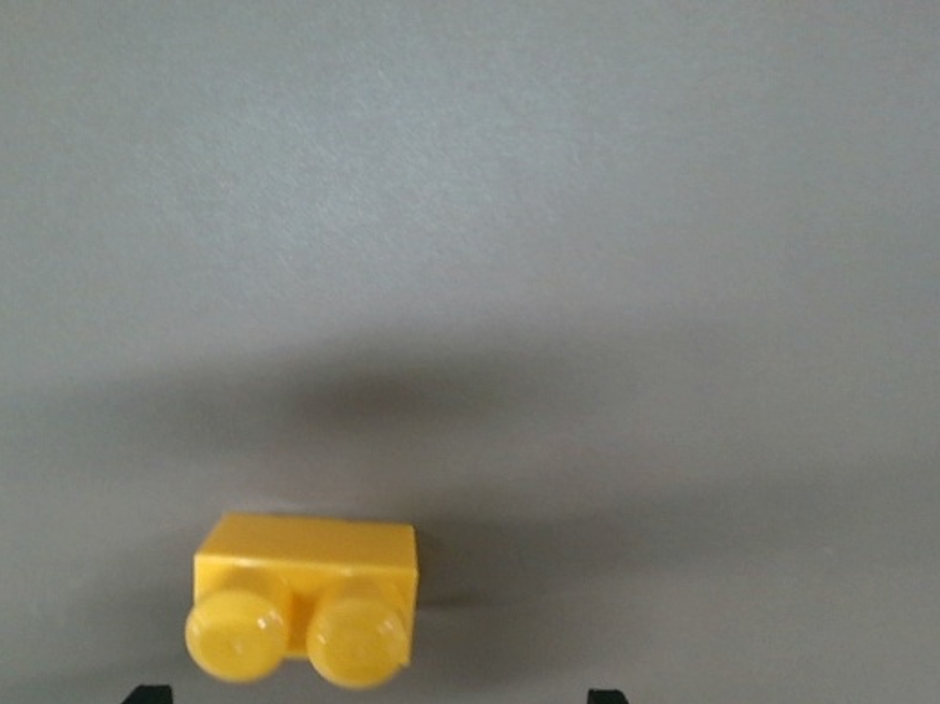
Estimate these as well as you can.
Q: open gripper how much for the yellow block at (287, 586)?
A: 61 mm
